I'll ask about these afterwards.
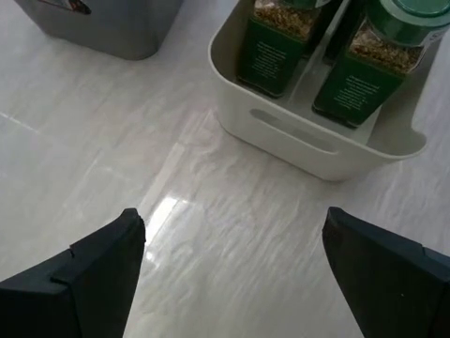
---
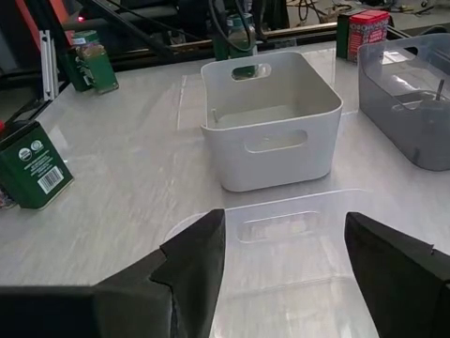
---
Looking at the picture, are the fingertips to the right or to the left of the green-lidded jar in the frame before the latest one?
left
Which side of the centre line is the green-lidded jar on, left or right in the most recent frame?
left
